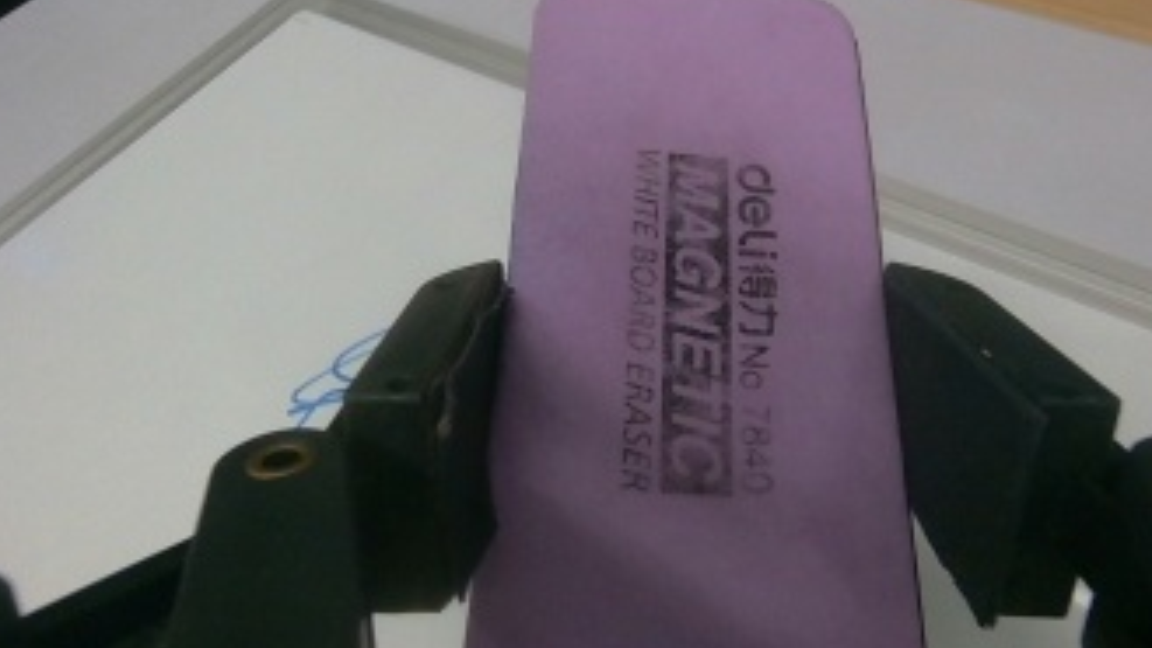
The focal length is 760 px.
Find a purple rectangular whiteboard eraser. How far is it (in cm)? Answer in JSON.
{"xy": [695, 579], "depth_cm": 8.2}
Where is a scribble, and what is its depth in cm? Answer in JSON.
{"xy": [320, 394], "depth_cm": 22.2}
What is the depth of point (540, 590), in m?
0.08
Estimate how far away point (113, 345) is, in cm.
24.5
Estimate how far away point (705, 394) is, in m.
0.09
